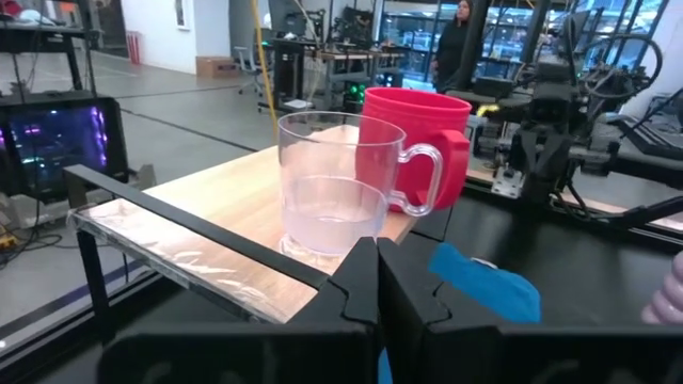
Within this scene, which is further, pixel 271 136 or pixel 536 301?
pixel 271 136

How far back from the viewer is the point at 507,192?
71.3 cm

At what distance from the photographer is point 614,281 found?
48.8 cm

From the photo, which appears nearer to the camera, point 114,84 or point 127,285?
point 127,285

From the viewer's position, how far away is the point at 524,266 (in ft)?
1.642

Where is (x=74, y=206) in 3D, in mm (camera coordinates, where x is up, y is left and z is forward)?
(-7, 186, 236)

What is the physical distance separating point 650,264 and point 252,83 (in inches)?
240.19

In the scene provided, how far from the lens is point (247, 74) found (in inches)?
242.81

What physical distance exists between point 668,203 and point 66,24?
9.693 ft

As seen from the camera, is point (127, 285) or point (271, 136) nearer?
point (127, 285)

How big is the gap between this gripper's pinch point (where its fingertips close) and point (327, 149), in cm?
7.6

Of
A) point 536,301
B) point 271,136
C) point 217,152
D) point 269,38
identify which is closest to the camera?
point 536,301

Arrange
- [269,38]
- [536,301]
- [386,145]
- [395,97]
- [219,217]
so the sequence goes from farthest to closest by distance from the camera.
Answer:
[269,38] > [536,301] > [395,97] > [219,217] > [386,145]

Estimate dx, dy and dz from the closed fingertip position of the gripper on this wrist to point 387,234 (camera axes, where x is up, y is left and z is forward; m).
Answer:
(-0.010, -0.023, 0.150)

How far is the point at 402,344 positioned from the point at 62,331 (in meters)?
0.360

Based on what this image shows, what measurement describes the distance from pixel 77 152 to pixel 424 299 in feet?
7.728

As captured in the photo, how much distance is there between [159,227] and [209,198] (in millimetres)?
54

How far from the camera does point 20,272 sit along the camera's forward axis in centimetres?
152.0

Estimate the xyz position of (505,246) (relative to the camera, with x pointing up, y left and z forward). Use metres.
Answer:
(-0.081, -0.256, 0.545)

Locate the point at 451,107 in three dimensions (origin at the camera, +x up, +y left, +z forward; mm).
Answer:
(73, -89, 283)

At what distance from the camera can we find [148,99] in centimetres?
452.6

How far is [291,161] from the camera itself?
0.181m

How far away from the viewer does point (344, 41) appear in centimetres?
519.2

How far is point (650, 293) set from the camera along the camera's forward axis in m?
0.468

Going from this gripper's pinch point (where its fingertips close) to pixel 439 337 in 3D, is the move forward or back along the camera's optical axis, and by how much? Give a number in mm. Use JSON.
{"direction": "back", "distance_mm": 55}

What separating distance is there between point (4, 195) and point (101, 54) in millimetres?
5527

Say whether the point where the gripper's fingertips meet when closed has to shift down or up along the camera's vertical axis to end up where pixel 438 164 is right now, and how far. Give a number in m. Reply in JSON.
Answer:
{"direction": "up", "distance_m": 0.037}
